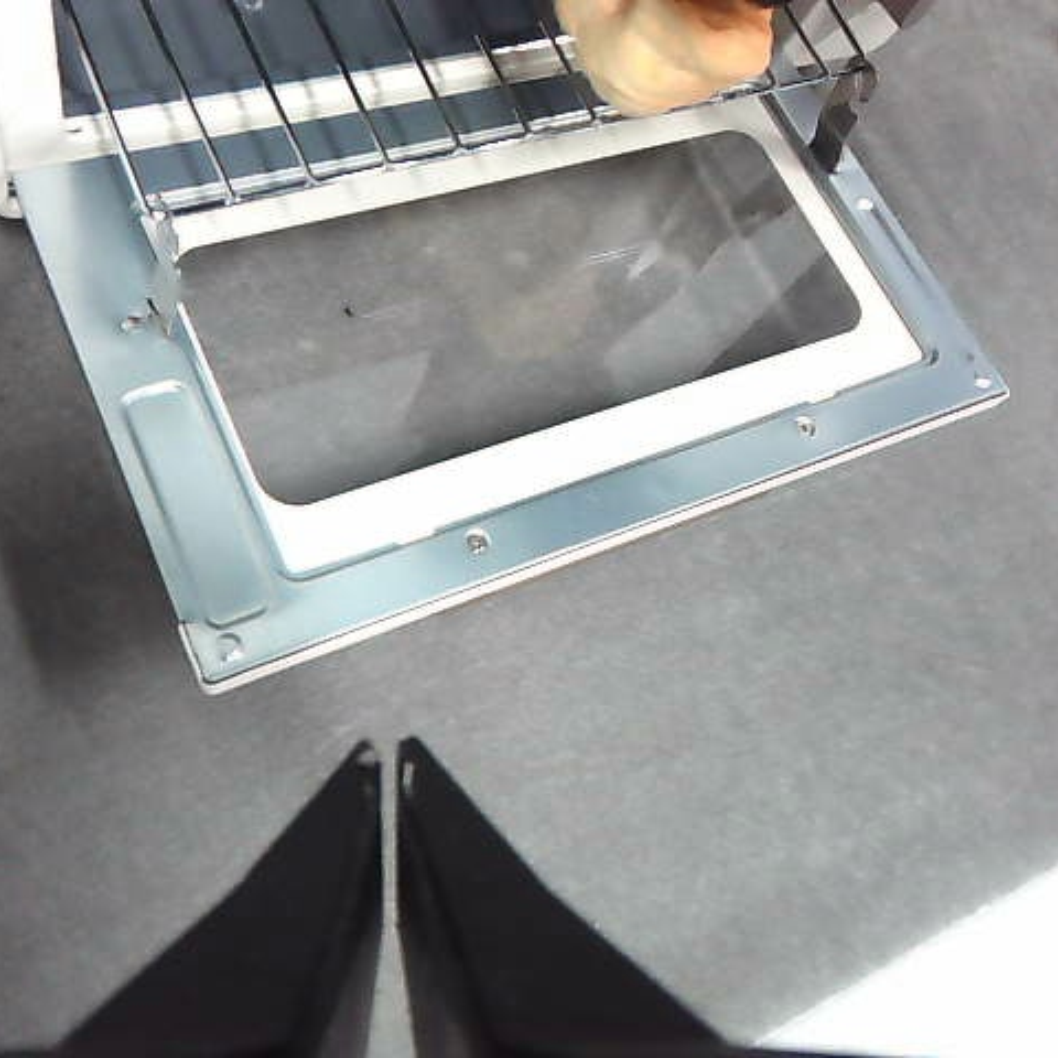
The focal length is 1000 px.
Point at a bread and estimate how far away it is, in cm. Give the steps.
Location: (655, 56)
Edges: (578, 57), (770, 57)
Size in the image = 770 − 578 = 192 px
Physical size ≈ 5.3 cm
Depth = focal length × physical size ÷ size in the image = 1000 × 5.3 ÷ 192 = 27.6 cm
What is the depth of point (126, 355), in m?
0.278
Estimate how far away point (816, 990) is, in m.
0.295
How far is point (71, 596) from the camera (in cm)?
29.1
